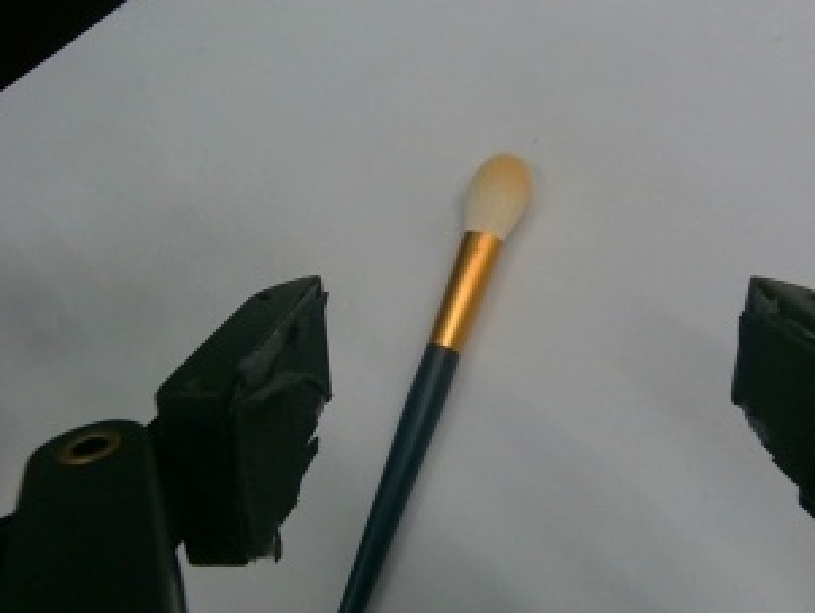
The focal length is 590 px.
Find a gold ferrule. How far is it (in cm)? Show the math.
Pixel: (479, 247)
Endpoints: (446, 347), (485, 232)
Size in the image = √((485 − 446)² + (347 − 232)²) = 121 px
Actual size ≈ 4.6 cm
Depth = focal length × actual size / size in the image = 590 × 4.6 / 121 = 22.4 cm
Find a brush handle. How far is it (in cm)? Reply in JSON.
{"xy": [441, 357], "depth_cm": 20.4}
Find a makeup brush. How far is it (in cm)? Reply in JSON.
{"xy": [500, 187], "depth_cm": 22.4}
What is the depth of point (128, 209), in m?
0.264
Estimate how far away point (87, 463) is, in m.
0.063
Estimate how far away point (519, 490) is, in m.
0.194
